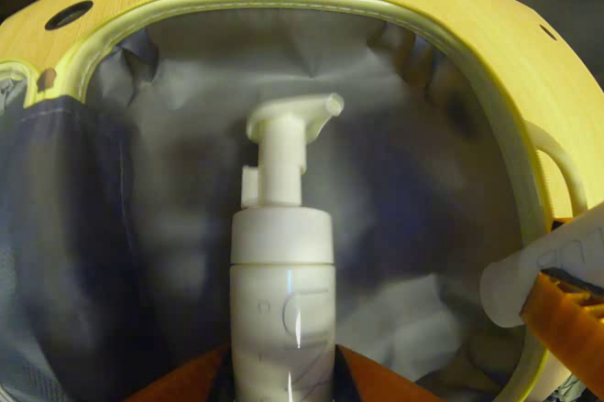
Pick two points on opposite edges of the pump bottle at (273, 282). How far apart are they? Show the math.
Real size: about 3.9 cm
Endpoints: (230, 282), (335, 284)
Size in pixels = sqrt((335 - 230)^2 + (284 - 282)^2) = 105 px
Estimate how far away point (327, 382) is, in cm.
10.1
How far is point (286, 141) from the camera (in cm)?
11.6
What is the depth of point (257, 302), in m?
0.10
